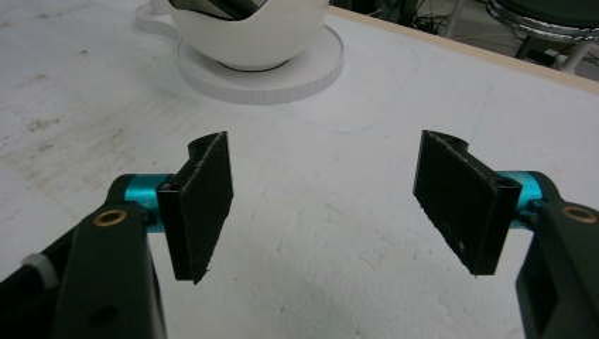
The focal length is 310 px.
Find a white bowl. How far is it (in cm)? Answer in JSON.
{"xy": [252, 44], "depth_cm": 23.2}
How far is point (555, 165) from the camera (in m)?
0.225
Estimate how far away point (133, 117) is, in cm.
24.7
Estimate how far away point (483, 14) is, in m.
2.076
